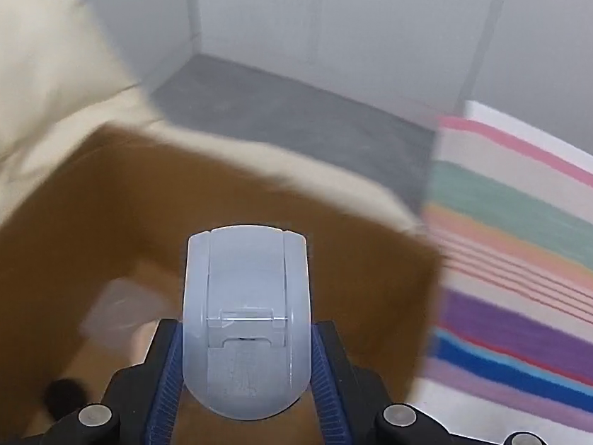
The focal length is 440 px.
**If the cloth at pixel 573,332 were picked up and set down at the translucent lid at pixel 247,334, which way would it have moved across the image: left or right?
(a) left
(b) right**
a

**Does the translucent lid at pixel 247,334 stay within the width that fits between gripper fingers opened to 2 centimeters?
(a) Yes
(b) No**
b

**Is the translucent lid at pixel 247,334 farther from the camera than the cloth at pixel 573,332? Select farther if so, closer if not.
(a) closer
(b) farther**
a

